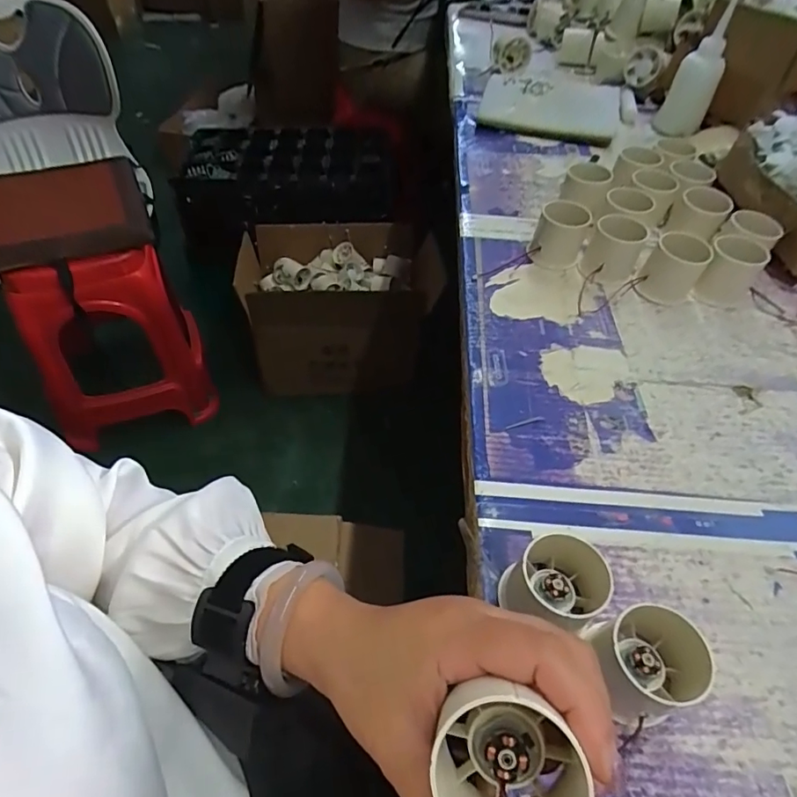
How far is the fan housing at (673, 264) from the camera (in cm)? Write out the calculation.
Edge pixels: (693, 235), (654, 302)
Real size ≈ 7.7 cm
Size in pixels = √((693 − 654)² + (302 − 235)²) = 78 px
Focal length ≈ 510 px
Distance from the camera = focal length × real size ÷ size in pixels = 510 × 7.7 ÷ 78 = 50.3 cm
